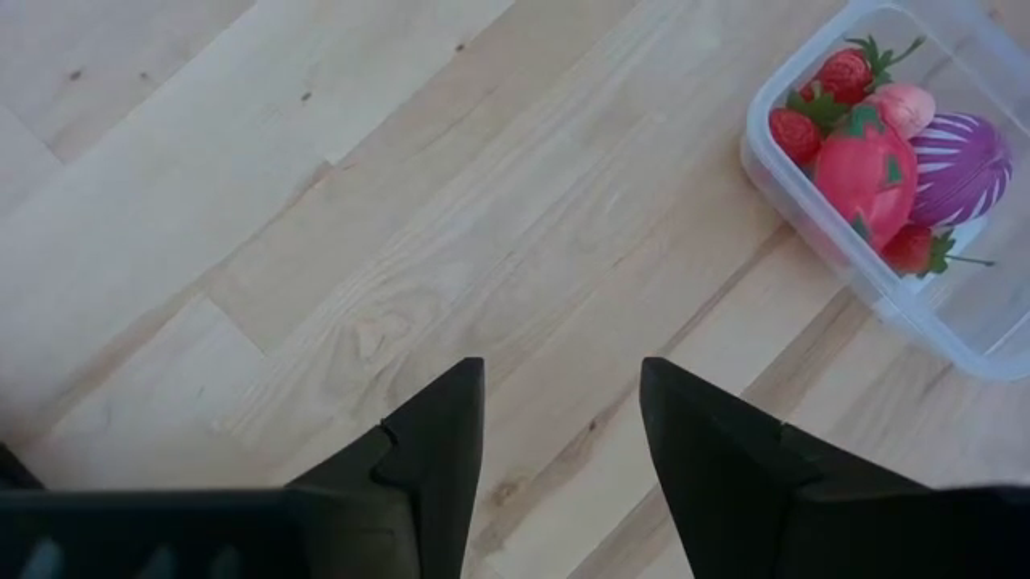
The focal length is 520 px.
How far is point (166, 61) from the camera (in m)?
0.269
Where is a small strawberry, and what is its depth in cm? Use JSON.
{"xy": [913, 254], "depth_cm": 25.9}
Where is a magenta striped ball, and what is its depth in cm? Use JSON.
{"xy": [963, 153], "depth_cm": 23.7}
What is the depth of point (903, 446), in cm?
27.3
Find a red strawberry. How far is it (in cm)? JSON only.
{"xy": [792, 127], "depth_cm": 25.0}
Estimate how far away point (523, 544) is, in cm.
26.0
